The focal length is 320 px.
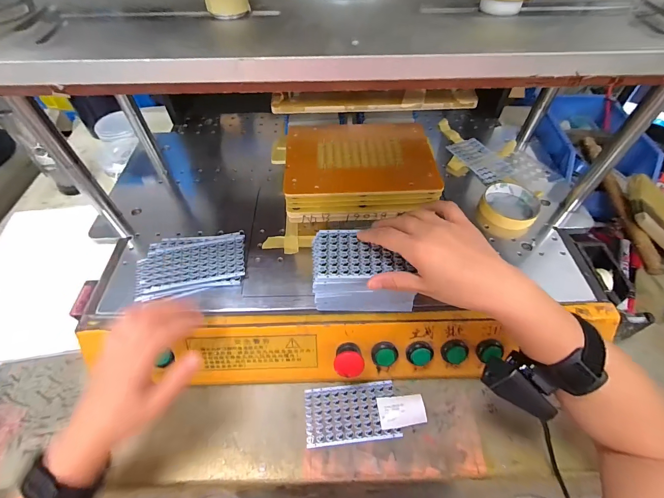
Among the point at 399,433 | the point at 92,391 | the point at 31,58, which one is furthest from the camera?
the point at 399,433

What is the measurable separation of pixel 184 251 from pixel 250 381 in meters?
0.192

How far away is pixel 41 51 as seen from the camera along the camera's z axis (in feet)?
0.769

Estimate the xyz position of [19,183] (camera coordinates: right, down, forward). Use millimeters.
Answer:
(-698, -147, 720)

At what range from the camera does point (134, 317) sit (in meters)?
0.313

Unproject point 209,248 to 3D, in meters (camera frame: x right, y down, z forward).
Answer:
(-0.167, -0.001, 0.440)

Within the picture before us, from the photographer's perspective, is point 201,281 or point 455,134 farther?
point 455,134

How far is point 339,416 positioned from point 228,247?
26.1 centimetres

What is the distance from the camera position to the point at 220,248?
440 mm

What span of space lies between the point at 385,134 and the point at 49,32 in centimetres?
36.4

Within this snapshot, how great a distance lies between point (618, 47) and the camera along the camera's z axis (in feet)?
0.788

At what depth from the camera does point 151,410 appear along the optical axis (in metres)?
0.290

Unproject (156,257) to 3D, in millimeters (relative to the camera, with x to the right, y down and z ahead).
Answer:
(-235, 11, 431)

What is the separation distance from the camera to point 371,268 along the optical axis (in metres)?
0.342

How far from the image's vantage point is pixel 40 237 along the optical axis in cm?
60.5

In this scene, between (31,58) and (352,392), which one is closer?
(31,58)

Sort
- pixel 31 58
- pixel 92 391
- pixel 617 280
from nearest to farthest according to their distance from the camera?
pixel 31 58 → pixel 92 391 → pixel 617 280

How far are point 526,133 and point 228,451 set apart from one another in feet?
2.264

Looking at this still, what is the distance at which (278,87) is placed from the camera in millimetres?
242

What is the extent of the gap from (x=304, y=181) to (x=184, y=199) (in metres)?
0.415

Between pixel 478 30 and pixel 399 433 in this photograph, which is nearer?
pixel 478 30

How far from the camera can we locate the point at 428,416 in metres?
0.400

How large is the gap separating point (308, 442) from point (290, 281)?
0.634 feet
